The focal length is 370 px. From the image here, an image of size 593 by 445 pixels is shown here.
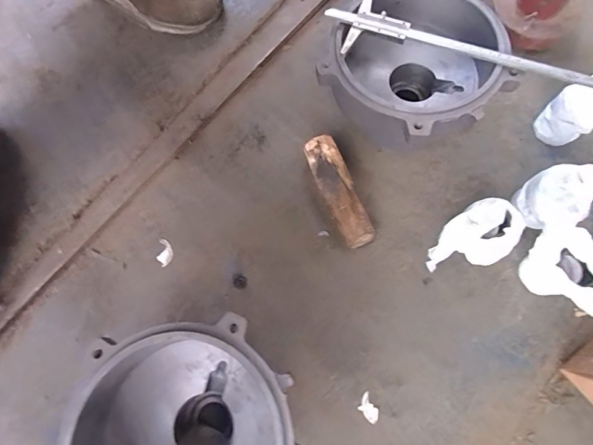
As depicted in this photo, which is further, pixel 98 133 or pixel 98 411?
pixel 98 133

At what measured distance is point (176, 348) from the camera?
374 millimetres

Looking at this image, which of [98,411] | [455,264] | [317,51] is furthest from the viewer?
[317,51]

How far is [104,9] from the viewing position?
0.561 m

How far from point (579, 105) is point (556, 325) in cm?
25.8

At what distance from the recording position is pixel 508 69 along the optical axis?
15.69 inches

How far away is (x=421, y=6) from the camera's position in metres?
0.449

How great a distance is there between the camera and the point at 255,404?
0.356m

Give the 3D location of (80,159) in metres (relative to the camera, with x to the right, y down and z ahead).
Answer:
(-0.292, -0.084, 0.496)

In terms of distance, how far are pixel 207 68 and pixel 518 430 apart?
1.958ft

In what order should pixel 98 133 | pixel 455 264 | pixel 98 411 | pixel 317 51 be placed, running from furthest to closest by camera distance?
pixel 317 51 → pixel 98 133 → pixel 455 264 → pixel 98 411

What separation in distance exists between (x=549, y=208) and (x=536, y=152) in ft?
0.426

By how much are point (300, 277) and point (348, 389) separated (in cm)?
13.7

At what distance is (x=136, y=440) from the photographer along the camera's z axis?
0.352m

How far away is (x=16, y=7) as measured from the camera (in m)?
0.583

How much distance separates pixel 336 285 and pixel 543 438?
0.889 ft

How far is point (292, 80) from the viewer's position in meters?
0.545

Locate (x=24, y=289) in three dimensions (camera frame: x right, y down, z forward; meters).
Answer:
(-0.338, 0.084, 0.456)

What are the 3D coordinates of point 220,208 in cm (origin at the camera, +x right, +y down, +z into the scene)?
(-10.0, -1.9, 48.7)

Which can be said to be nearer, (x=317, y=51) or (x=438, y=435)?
(x=438, y=435)

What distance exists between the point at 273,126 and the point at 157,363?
335mm

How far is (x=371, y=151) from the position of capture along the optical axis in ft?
1.632

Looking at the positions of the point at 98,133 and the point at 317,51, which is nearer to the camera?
the point at 98,133
